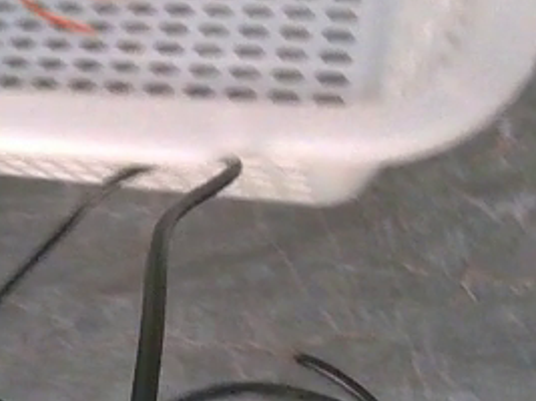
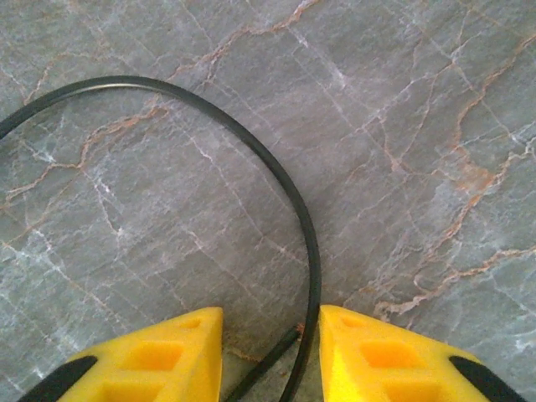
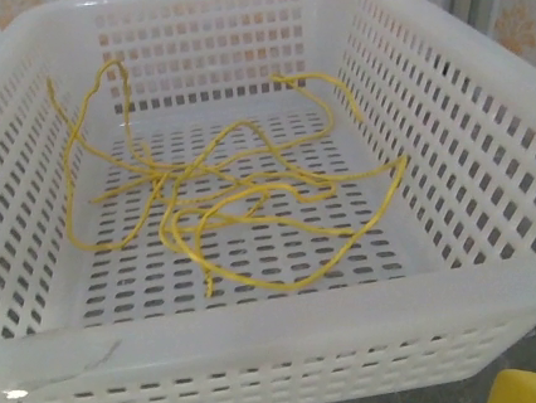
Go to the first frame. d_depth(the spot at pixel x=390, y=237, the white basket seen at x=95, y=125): 97 mm
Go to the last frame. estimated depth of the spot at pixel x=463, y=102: 242 mm
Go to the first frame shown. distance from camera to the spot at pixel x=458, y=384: 244 mm
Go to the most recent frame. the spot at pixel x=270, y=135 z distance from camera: 381 mm
